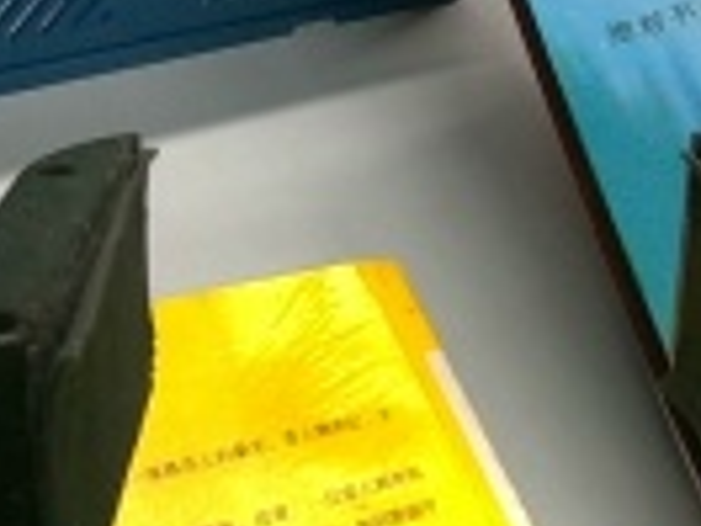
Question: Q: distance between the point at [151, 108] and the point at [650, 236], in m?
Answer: About 0.11 m.

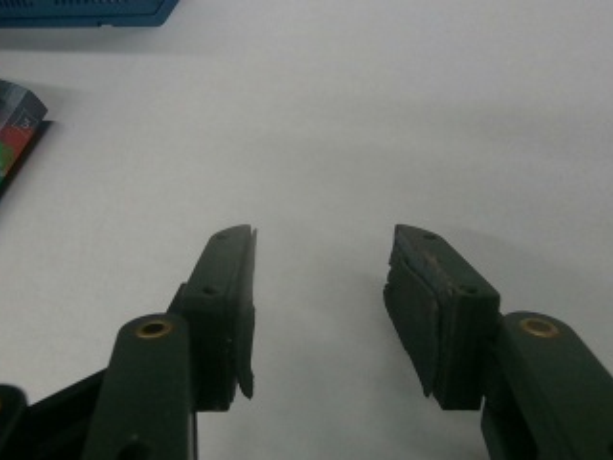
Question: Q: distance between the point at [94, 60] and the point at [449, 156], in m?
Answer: About 0.20 m.

